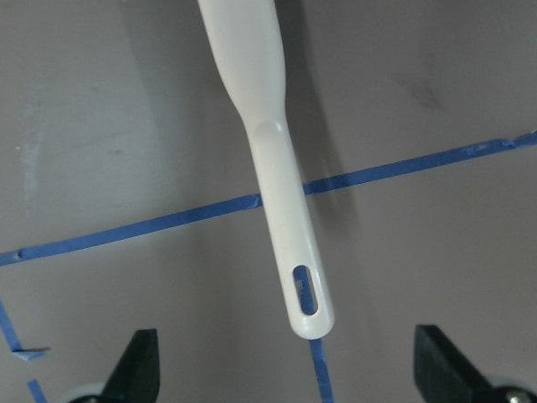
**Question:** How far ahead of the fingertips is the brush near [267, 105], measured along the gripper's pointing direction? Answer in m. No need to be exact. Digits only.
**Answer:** 0.08

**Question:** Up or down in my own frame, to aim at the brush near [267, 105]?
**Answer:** up

